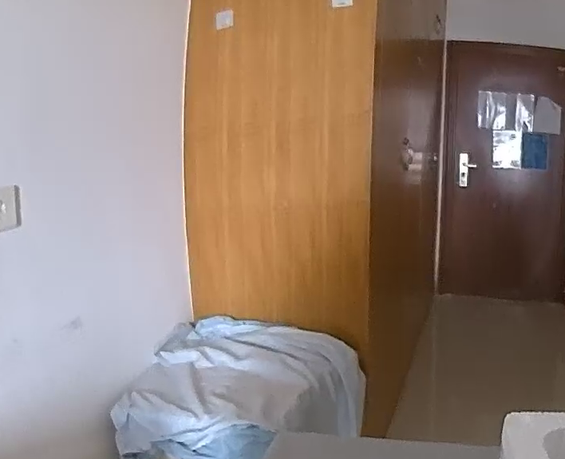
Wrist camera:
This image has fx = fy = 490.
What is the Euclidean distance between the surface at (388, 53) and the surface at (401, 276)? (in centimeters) They're about 91.5 cm apart.
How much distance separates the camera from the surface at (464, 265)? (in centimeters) About 364.7 cm.
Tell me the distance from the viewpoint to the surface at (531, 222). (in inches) 134.9 in from the camera.
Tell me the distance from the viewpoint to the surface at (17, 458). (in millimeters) Depth: 874 mm.
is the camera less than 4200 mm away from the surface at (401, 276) yes
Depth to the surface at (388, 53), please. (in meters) Maybe 1.474 m.
